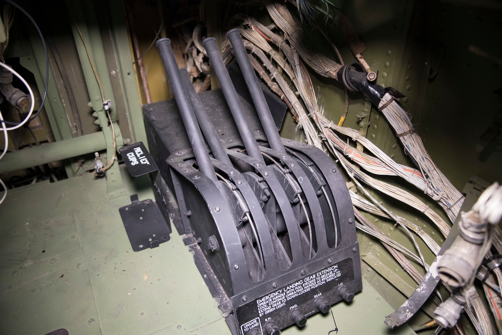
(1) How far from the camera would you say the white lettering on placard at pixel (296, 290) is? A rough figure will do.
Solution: Along the camera's viewing axis, the white lettering on placard at pixel (296, 290) is 81 cm out.
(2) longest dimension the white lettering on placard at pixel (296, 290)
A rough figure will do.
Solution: Based on the photo, the length of the white lettering on placard at pixel (296, 290) is estimated at 16 cm.
